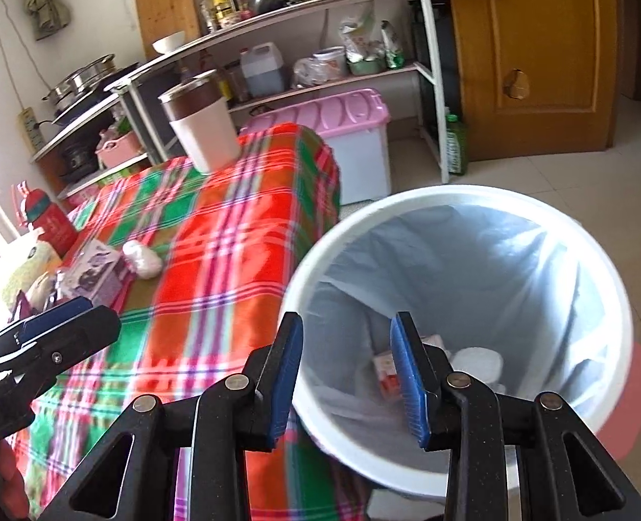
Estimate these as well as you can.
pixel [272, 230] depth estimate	11.2 inches
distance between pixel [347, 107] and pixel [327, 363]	38.4 inches
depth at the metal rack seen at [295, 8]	26.5 inches
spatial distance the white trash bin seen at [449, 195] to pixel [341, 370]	6.9 inches
